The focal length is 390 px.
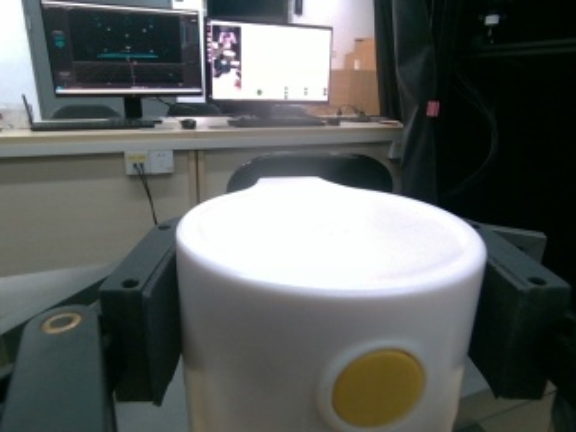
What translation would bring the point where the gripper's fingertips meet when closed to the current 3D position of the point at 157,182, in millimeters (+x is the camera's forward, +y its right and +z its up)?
(1364, -504, 135)

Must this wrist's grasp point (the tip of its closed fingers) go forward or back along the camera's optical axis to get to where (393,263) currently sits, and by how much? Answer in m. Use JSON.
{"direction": "back", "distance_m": 0.048}

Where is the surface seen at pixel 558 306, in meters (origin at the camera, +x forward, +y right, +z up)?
(0.071, 0.048, -0.016)

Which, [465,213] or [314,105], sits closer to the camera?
[465,213]

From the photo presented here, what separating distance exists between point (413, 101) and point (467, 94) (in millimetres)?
190

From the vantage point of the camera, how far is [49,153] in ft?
4.239

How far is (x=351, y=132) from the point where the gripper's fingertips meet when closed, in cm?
170.3

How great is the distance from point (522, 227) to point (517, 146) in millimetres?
291

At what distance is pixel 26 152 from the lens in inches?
49.56

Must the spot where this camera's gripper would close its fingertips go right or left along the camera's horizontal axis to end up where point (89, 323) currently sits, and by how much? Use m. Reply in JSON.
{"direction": "left", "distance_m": 0.040}

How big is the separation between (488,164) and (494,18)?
1.623 feet

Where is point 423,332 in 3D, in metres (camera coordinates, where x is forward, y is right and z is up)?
(0.062, 0.021, -0.018)

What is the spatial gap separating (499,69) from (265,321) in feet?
5.187

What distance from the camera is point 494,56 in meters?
1.335

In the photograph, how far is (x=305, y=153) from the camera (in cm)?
99.7

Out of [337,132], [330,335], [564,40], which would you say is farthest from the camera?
[337,132]

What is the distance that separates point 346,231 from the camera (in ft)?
0.259

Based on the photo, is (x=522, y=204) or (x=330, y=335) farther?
(x=522, y=204)

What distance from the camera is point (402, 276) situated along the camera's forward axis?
0.203 feet

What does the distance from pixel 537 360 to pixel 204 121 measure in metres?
1.777

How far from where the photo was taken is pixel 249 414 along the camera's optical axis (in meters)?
0.067

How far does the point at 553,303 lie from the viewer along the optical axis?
0.071 m

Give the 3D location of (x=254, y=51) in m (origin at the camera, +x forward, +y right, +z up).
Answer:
(1.754, -0.151, 0.740)

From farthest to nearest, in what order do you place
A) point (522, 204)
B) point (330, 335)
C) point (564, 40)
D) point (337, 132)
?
point (337, 132) > point (522, 204) > point (564, 40) > point (330, 335)

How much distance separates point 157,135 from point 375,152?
968mm

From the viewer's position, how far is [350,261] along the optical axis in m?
0.066

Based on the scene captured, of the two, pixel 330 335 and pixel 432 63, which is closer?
pixel 330 335
